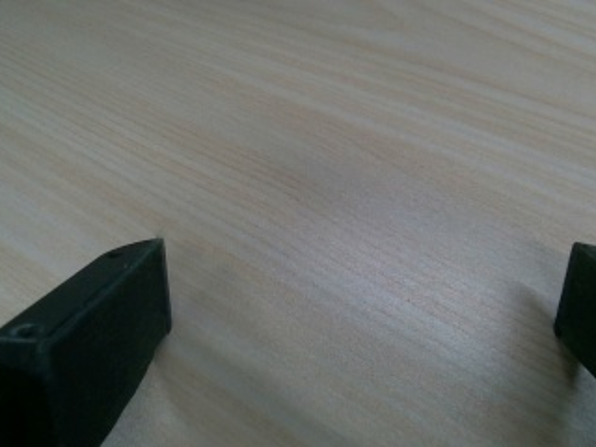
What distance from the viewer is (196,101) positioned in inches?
5.22

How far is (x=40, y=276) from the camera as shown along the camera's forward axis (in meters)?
0.109

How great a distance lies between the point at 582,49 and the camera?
0.440 ft

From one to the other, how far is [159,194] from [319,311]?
57 millimetres

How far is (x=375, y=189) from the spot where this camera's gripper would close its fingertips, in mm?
20

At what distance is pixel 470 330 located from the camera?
96 mm

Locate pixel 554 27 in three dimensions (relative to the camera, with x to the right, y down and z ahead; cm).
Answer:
(9.2, -7.1, 14.0)

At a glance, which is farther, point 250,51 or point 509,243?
point 250,51

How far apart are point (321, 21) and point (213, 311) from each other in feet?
0.359

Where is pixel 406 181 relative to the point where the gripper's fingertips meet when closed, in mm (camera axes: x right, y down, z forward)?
(16, -21, 4)

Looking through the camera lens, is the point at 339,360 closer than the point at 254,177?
Yes

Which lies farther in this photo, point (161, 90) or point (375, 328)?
point (161, 90)

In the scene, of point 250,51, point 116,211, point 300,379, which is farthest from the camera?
point 250,51

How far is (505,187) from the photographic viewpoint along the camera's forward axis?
0.369 feet

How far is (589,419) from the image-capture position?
8.6 centimetres

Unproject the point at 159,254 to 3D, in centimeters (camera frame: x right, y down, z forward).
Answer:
(-2.8, 0.6, 8.5)

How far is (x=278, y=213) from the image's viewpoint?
0.371 ft

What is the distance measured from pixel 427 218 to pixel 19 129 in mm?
128

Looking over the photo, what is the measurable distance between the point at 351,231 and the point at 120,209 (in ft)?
0.214

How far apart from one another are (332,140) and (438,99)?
3.8cm

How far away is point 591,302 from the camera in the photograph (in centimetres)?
7.2

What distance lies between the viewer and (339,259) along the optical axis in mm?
106

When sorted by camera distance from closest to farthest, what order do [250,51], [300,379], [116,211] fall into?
[300,379]
[116,211]
[250,51]

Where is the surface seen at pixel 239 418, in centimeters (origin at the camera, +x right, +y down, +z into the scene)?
(-1.3, 4.4, 9.1)

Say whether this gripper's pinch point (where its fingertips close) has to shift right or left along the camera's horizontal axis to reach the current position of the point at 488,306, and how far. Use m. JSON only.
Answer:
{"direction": "right", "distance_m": 0.032}

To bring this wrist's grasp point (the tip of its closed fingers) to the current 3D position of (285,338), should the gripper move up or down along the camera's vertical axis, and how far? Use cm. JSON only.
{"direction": "down", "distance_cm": 1.9}

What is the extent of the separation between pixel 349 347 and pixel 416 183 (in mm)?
50
